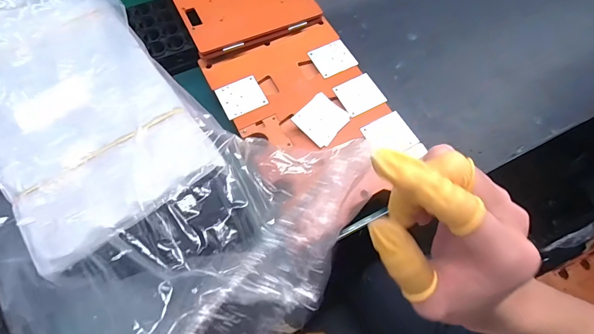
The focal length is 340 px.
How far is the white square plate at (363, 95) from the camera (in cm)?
38.8
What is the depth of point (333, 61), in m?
0.412
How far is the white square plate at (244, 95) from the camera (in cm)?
38.3
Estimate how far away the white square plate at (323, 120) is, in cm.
36.6
